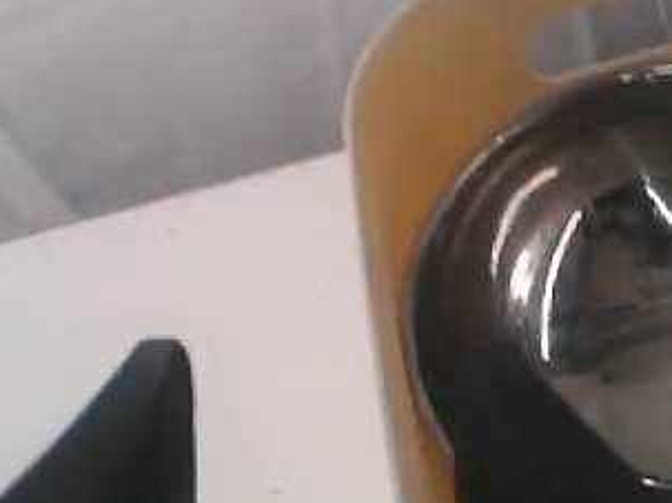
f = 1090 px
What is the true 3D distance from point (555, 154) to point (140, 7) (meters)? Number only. 0.250
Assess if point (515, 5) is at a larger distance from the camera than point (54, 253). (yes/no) no
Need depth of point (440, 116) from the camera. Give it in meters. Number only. 0.308
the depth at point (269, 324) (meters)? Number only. 0.424
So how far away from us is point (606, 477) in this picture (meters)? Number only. 0.092
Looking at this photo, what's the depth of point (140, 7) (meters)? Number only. 0.466
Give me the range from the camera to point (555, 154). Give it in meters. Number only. 0.276
